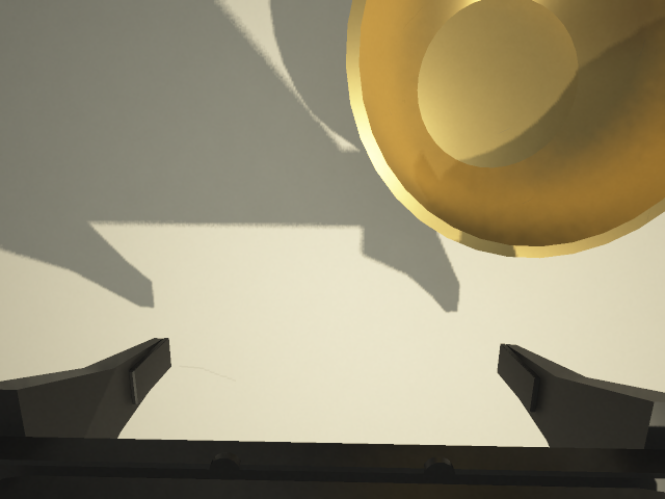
The camera's distance to the bowl at pixel (514, 116) comes out to 0.108 m.
Taking depth into account, the bowl at pixel (514, 116) and the point at (496, 138) are 0.008 m apart.
The point at (510, 259) appears at a camera distance of 0.122 m.
The nearer to the camera, of the point at (580, 159) and the point at (286, 438), is the point at (580, 159).
The point at (286, 438) and the point at (456, 20) sit about 0.159 m from each other.
